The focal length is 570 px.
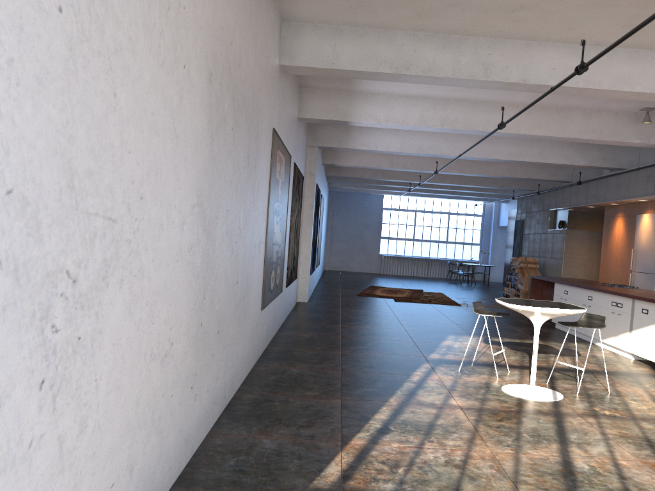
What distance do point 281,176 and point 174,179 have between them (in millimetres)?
4792

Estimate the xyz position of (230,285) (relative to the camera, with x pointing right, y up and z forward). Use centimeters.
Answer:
(-98, -22, 460)

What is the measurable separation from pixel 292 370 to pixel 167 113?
4.00 metres

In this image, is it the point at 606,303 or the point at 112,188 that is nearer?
the point at 112,188

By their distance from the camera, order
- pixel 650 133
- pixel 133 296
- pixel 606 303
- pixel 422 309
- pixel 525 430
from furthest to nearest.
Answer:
pixel 422 309 > pixel 650 133 > pixel 606 303 > pixel 525 430 > pixel 133 296

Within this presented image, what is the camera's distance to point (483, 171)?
15.4 m

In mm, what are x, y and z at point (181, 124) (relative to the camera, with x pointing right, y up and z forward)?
(-883, 692, 2936)

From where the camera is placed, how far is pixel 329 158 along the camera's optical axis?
15339mm

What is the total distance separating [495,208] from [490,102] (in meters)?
16.2

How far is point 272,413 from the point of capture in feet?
15.4

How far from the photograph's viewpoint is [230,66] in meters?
4.02

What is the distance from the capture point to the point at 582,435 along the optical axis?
4.68 meters

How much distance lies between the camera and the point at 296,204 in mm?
10483

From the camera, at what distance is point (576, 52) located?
6711mm

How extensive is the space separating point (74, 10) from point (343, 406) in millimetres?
3953

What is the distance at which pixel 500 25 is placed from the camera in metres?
6.30

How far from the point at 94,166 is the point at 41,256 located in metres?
0.44

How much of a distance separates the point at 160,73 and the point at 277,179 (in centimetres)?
472

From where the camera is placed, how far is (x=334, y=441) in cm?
413

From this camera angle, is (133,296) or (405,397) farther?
(405,397)

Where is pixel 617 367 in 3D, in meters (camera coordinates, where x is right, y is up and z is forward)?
(3.58, -1.48, 7.63)

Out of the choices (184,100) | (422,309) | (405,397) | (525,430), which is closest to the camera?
(184,100)
